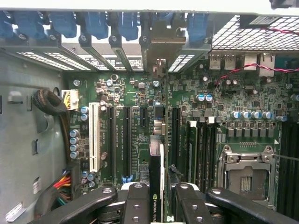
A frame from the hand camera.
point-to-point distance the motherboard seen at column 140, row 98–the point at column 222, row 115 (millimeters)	107
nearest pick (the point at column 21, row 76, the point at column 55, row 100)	point at column 21, row 76
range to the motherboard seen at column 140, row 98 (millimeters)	234
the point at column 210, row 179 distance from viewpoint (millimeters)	238
